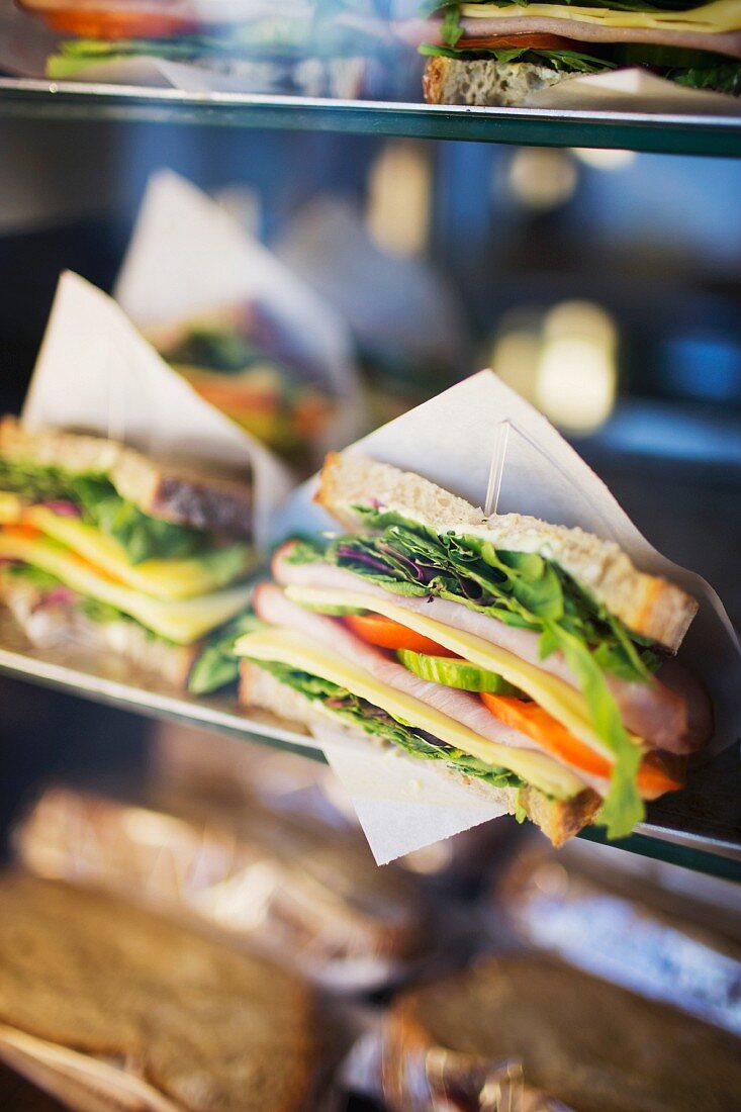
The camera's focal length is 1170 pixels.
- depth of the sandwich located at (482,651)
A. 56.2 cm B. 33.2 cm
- B. 33.2 cm
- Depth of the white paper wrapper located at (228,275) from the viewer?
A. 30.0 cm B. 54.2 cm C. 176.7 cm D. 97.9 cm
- B. 54.2 cm
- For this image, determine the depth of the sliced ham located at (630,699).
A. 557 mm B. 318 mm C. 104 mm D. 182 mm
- B. 318 mm
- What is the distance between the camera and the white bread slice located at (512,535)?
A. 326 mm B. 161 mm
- A. 326 mm
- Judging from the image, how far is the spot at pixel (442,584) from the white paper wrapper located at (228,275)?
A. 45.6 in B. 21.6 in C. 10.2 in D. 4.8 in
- C. 10.2 in
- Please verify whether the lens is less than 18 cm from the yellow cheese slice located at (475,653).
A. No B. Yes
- A. No
